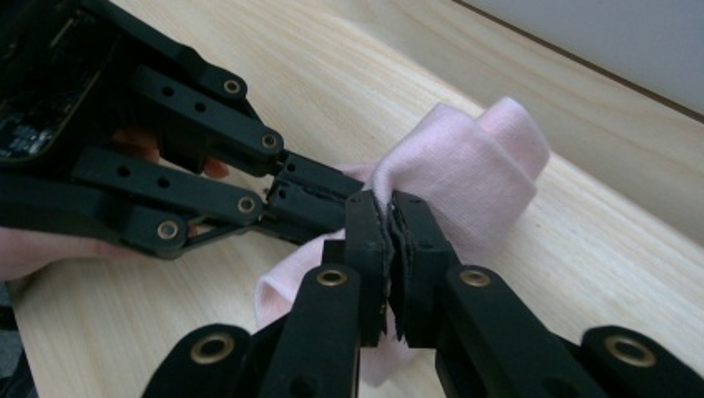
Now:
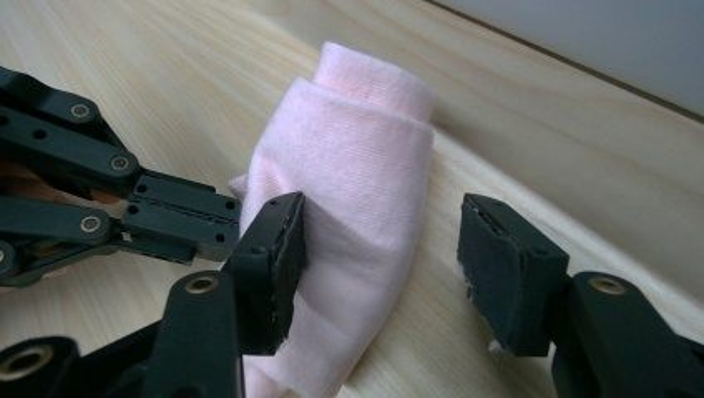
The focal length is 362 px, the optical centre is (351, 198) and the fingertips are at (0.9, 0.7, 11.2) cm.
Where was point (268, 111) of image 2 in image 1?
[356, 103]
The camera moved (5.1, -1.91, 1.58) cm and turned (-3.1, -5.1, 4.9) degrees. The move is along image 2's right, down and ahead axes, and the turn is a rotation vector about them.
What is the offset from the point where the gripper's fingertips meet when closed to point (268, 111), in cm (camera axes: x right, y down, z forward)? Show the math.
Same point in image 1: (356, 103)
Lens distortion: small
Corrected for the turn = (356, 103) rotated by (3.1, 5.1, -4.9) degrees = (379, 80)
Disparity in x = 379 − 268 = 111 px
Pixels from centre = 379 − 351 = 28 px
Depth = (focal length × move right − pixels from centre × move ahead) / disparity = (362 × 5.1 − 28 × 1.58) / 111 = (1846.2 − 44.24) / 111 = 1801.96 / 111 = 16.2 cm
Right of the camera = (x − centre x) × depth / focal length = (268 − 351) × 16.2 / 362 = -3.7 cm
Down from the camera = (y − centre y) × depth / focal length = (111 − 198) × 16.2 / 362 = -3.9 cm
From the fingertips = (right, down, depth) − fingertips = (-3.7, -3.9, 16.2) − (0.9, 0.7, 11.2) = (-4.6, -4.6, 5.0) cm
Would closing now pinch that exact spot? no
